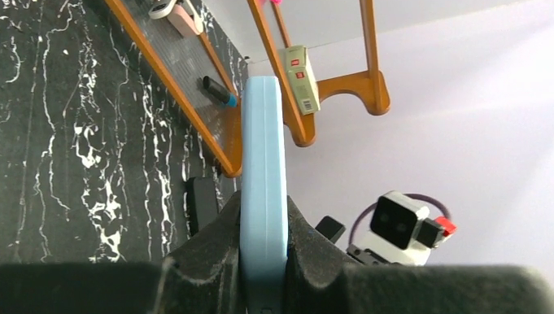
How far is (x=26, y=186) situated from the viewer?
26.0 cm

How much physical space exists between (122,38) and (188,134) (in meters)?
0.171

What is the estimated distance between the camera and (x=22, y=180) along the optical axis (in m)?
0.258

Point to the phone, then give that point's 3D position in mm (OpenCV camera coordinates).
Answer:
(264, 173), at (-4, 5, 100)

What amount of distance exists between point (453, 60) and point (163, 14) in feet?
2.227

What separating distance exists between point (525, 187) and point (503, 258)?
0.153m

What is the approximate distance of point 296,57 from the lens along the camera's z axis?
1.818ft

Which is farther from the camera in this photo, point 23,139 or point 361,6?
point 361,6

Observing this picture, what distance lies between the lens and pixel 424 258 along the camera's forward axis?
328mm

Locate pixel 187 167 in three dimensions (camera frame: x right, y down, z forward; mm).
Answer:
(-132, 16, 514)

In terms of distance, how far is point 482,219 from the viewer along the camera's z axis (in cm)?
73.8

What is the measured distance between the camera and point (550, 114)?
2.451ft

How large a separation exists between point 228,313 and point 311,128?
1.875 feet

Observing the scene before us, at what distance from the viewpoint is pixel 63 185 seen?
294 mm

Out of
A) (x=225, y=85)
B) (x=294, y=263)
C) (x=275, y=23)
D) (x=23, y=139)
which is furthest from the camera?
(x=225, y=85)

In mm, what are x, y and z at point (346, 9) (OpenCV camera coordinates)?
(155, -331, 793)

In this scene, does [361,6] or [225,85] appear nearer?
[361,6]

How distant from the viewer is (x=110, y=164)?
35.5cm
